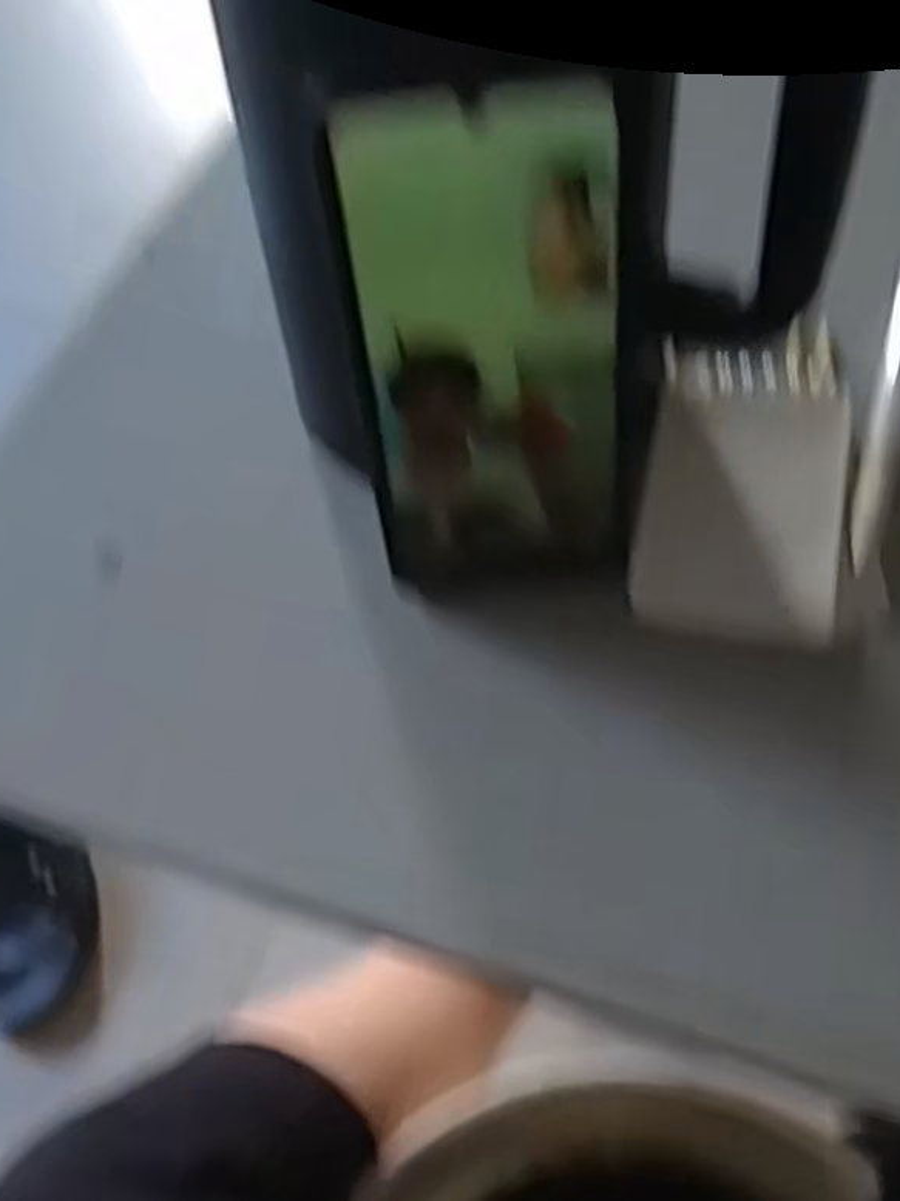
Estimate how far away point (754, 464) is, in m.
0.394
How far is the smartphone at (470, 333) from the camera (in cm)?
32.5
